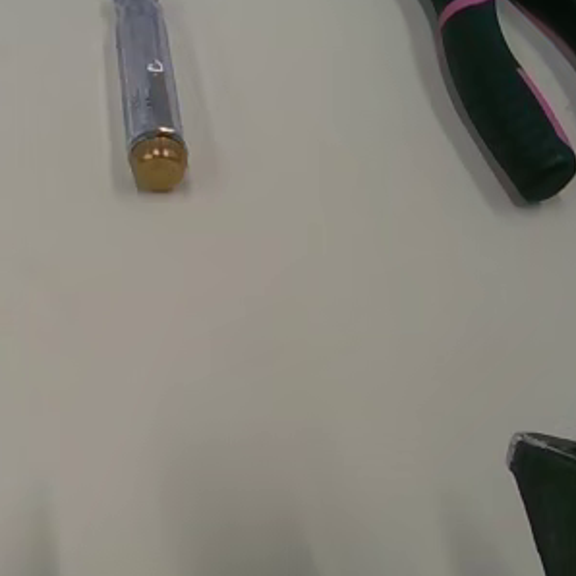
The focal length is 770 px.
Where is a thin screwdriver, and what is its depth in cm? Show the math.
Position in the image: (144, 58)
Endpoints: (117, 61), (170, 52)
Span in pixels = sqrt((170 - 117)^2 + (61 - 52)^2) = 54 px
Actual span ≈ 1.4 cm
Distance = focal length * actual span / span in pixels = 770 * 1.4 / 54 = 20.0 cm
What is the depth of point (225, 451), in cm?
15.2
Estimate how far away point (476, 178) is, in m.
0.192
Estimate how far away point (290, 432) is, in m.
0.155
